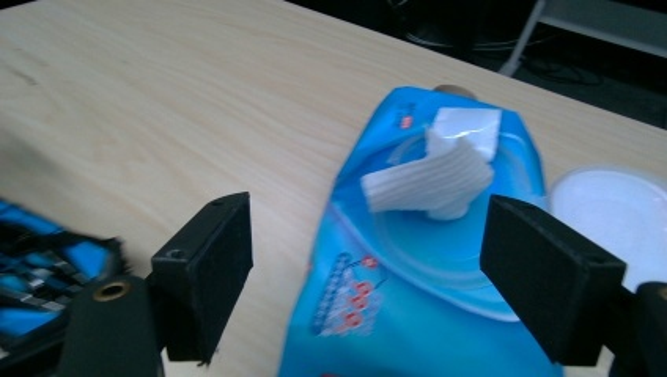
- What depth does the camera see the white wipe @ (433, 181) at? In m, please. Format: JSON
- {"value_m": 0.15}
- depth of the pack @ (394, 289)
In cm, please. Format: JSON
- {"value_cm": 15}
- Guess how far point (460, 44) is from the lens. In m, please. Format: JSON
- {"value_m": 1.67}
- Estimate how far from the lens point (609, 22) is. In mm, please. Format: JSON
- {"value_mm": 1421}
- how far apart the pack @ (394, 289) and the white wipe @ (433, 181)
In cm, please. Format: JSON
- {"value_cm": 5}
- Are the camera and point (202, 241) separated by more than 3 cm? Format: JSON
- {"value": true}
